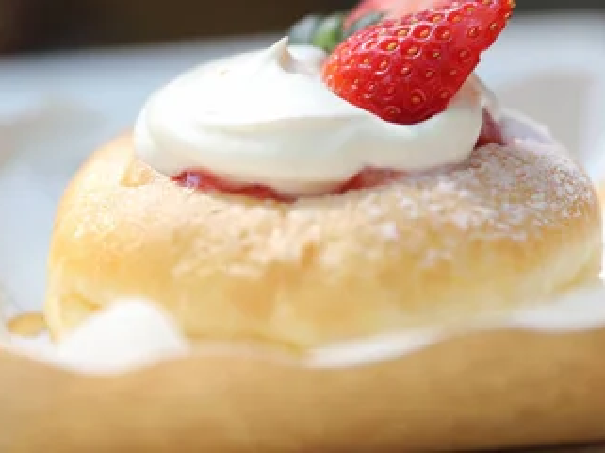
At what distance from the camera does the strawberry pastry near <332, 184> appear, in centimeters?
33.3 centimeters
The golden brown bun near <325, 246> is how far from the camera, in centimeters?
31.9 centimeters
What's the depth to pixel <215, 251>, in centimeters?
32.1 centimeters
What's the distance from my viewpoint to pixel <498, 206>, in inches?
12.9 inches
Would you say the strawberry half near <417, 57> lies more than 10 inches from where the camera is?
yes
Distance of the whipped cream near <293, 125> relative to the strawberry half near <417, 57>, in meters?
0.025 meters
